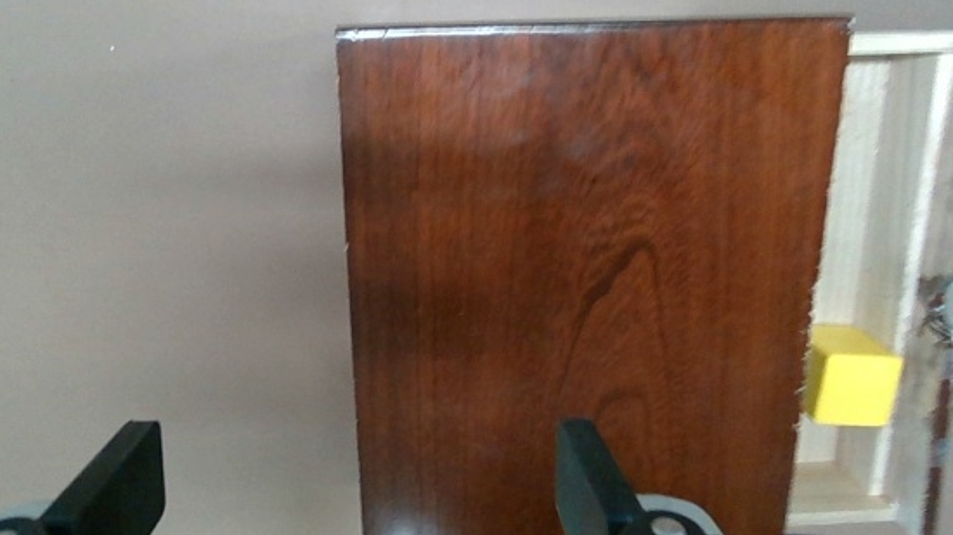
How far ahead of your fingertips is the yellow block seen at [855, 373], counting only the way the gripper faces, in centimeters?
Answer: 27.2 cm from the fingertips.
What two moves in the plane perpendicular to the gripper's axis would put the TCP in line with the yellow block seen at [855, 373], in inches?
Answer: It's 12.2 in to the right and 3.3 in down in the gripper's frame.
